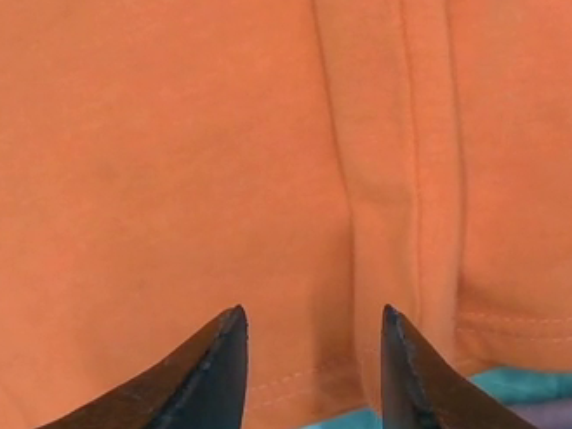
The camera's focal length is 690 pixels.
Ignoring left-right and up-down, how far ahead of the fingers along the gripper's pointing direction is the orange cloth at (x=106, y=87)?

approx. 2.7 inches

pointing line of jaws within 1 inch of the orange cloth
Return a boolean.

false

